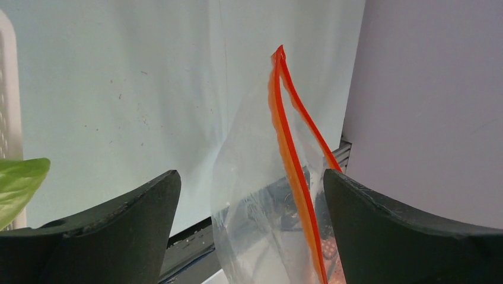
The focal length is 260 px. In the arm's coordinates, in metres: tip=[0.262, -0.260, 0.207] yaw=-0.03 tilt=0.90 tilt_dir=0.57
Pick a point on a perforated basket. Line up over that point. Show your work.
Perforated basket: pixel (11, 137)
Going straight down, the gripper lands at: (119, 109)
Error right in the image ≈ -0.092 m
Error up in the image ≈ 0.018 m (measured parallel to the ground, though from here the point appears below the landing spot)
Image right, in the arm's axes = (cos(yaw), sin(yaw)) = (cos(-0.03), sin(-0.03)) = (1.000, -0.030)
Image up, in the arm's axes = (-sin(yaw), cos(yaw)) = (0.030, 1.000)
Move = error right * image right + error up * image up = -0.092 * (1.000, -0.030) + 0.018 * (0.030, 1.000) = (-0.091, 0.021) m
Goal = tip + move = (0.262, -0.260) + (-0.091, 0.021) = (0.171, -0.239) m
Length of the move = sqrt((-0.091)^2 + 0.021^2) = 0.093 m
Lined up to begin with (within 0.02 m)? 0.093 >= 0.02, so no
